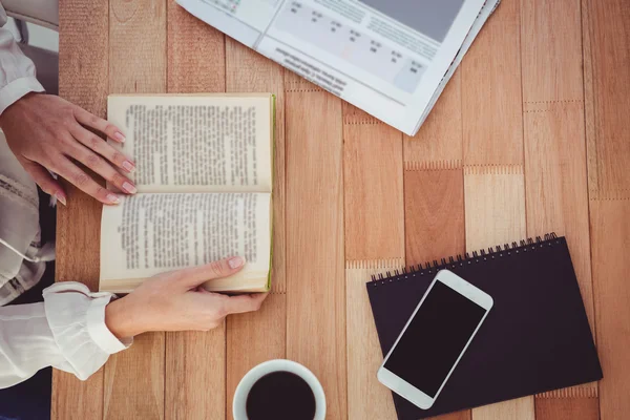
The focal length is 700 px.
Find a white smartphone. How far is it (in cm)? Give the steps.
Location: (435, 339)
Endpoints: (400, 395), (468, 282)
Span in the image = √((468 − 400)² + (395 − 282)²) = 132 px
Actual span ≈ 13.9 cm
Depth = focal length × actual span ÷ span in the image = 700 × 13.9 ÷ 132 = 73.7 cm
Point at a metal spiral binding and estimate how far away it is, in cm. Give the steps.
Location: (470, 257)
Endpoints: (372, 280), (557, 236)
Span in the image = √((557 − 372)² + (280 − 236)²) = 190 px
Actual span ≈ 20.4 cm
Depth = focal length × actual span ÷ span in the image = 700 × 20.4 ÷ 190 = 75.2 cm
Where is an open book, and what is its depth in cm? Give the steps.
Location: (192, 188)
Endpoints: (169, 270), (219, 93)
Span in the image = √((219 − 169)² + (270 − 93)²) = 184 px
Actual span ≈ 19.6 cm
Depth = focal length × actual span ÷ span in the image = 700 × 19.6 ÷ 184 = 74.6 cm
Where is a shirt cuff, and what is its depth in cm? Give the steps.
Location: (102, 328)
Endpoints: (91, 301), (116, 352)
Span in the image = √((116 − 91)² + (352 − 301)²) = 57 px
Actual span ≈ 5.8 cm
Depth = focal length × actual span ÷ span in the image = 700 × 5.8 ÷ 57 = 71.2 cm
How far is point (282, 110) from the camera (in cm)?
77.6
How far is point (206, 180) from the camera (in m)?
0.751
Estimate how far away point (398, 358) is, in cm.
74.0
